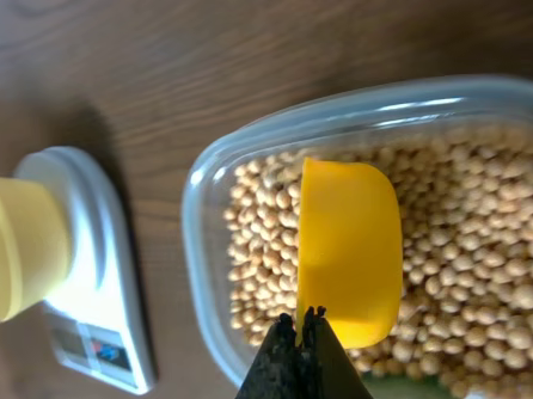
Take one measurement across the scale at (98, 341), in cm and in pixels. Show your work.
Actual size ≈ 22.1 cm
Edges: (59, 147), (110, 384)
Size in pixels = √((110 − 59)² + (384 − 147)²) = 242 px
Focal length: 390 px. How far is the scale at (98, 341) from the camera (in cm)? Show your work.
Depth = focal length × actual size / size in pixels = 390 × 22.1 / 242 = 35.6 cm
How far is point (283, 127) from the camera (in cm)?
14.4
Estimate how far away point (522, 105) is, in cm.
10.0
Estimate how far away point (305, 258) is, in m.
0.11
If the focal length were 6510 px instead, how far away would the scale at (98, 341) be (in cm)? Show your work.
Depth = focal length × actual size / size in pixels = 6510 × 22.1 / 242 = 594.5 cm
